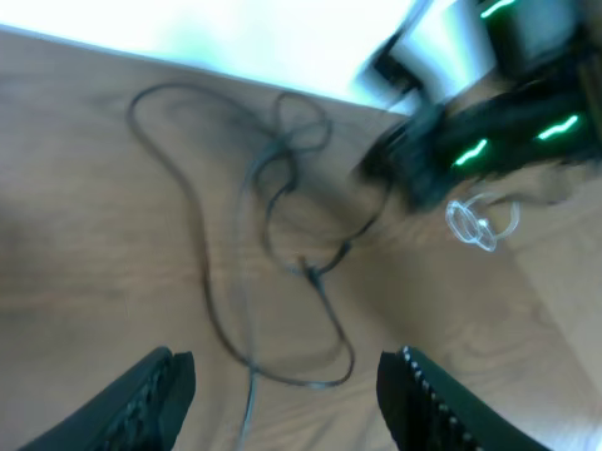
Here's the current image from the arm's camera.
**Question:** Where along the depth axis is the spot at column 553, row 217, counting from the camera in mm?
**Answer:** 949

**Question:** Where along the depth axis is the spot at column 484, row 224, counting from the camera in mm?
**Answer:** 998

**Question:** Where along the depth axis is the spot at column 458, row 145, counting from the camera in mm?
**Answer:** 295

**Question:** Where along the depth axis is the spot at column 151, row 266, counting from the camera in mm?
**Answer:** 418

